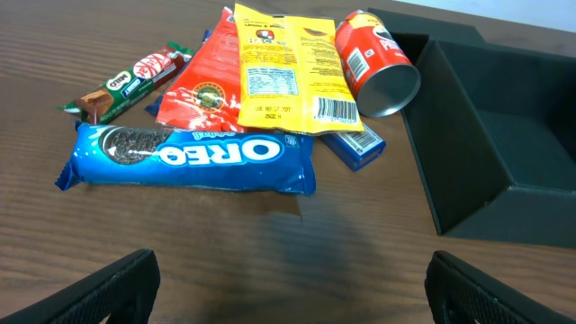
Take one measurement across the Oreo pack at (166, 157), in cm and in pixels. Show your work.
Actual size ≈ 17.0 cm
Opposite edges: (71, 156), (311, 160)
Size in pixels = √((311 - 71)² + (160 - 156)²) = 240 px
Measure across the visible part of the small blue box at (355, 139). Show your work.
Actual size ≈ 4.1 cm
Opposite edges: (338, 157), (368, 127)
Size in pixels = √((368 - 338)² + (157 - 127)²) = 42 px
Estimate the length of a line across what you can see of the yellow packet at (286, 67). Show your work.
Actual size ≈ 9.5 cm
Opposite edges: (240, 69), (341, 65)
Size in pixels = √((341 - 240)² + (69 - 65)²) = 101 px
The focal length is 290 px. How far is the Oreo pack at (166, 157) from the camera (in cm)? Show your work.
Distance from the camera = focal length × actual size / size in pixels = 290 × 17.0 / 240 = 20.5 cm
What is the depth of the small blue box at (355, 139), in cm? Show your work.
Distance from the camera = focal length × actual size / size in pixels = 290 × 4.1 / 42 = 28.3 cm
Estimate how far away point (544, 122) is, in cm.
36.4
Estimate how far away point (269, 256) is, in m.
0.215
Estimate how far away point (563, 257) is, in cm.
25.2
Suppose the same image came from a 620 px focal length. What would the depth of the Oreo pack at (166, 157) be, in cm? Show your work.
Distance from the camera = focal length × actual size / size in pixels = 620 × 17.0 / 240 = 43.9 cm
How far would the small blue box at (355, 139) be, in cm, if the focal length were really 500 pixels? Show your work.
Distance from the camera = focal length × actual size / size in pixels = 500 × 4.1 / 42 = 48.8 cm
